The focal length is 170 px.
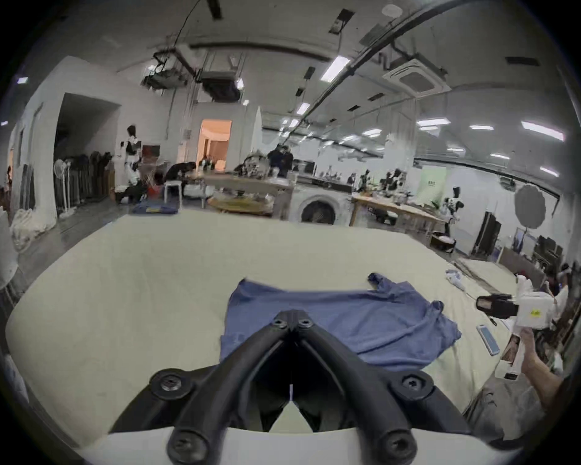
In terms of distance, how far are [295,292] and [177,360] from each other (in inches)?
12.88

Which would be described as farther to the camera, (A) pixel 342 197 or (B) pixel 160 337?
(A) pixel 342 197

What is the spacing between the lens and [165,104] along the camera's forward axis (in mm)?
3741

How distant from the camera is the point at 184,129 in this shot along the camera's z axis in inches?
180.06

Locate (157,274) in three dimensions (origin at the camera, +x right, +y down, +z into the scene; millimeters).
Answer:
(-366, 116, 381)

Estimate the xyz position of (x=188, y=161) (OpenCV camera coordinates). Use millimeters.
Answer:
(-3650, -2570, 5263)

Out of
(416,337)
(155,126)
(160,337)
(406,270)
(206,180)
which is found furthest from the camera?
(155,126)

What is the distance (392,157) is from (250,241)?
723.3cm

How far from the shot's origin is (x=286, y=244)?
761mm

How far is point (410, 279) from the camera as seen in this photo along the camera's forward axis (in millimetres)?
622

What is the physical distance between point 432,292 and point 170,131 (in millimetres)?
6895

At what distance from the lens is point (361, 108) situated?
7369 millimetres

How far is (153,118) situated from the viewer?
3.528 m

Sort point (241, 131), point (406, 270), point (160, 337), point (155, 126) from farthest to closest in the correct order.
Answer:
point (241, 131), point (155, 126), point (406, 270), point (160, 337)

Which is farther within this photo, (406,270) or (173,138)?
(173,138)

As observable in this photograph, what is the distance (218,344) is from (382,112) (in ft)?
29.284

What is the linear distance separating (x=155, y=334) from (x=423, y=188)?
624.7cm

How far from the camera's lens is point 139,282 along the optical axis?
332mm

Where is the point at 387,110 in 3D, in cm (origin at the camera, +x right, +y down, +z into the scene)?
(420.6, -529.2, 561.1)

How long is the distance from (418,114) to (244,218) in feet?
27.766

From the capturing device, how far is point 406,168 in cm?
578.7

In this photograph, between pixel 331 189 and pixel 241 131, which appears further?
pixel 241 131

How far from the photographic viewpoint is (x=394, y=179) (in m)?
3.994
